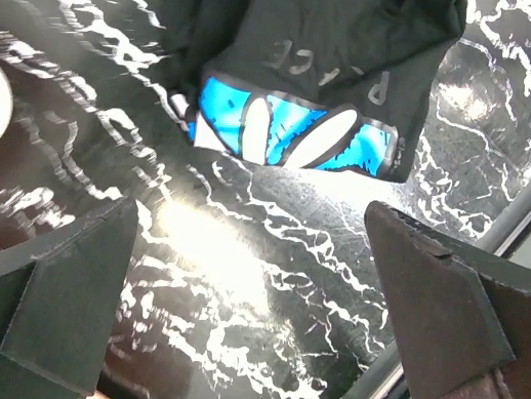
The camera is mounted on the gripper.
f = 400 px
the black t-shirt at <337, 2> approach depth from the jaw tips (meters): 0.245
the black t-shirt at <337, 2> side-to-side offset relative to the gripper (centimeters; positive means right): 7.0
